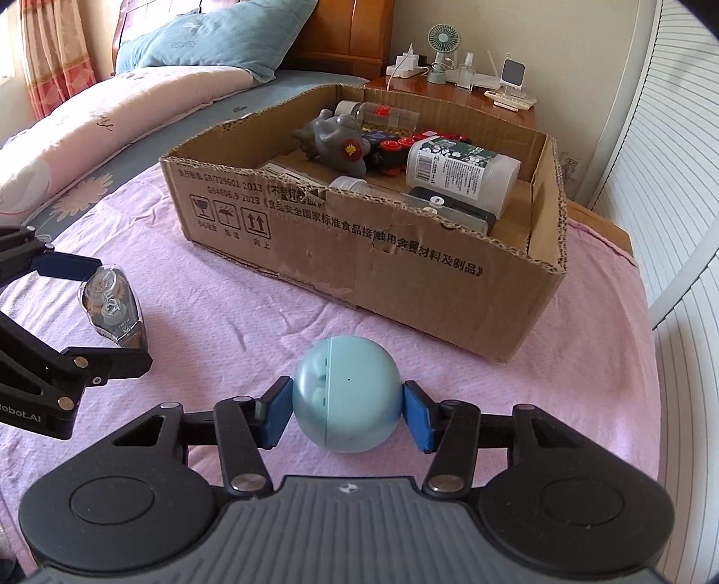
Between the spot at pixel 538,203 and the spot at pixel 542,372, the more distant from the lens is the spot at pixel 538,203.
The spot at pixel 424,310 lies at roughly 172 millimeters from the camera.
The depth offset of the spot at pixel 326,390 relative to the spot at pixel 197,435 is 37 millimeters.
